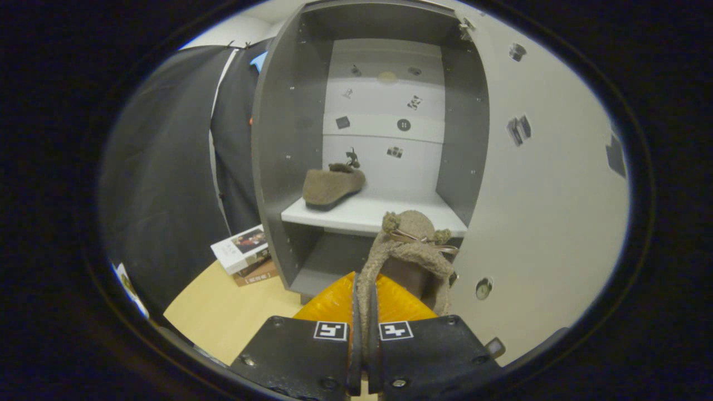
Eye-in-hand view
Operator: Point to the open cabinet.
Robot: (278, 167)
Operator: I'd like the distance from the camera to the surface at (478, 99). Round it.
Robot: 23 cm.
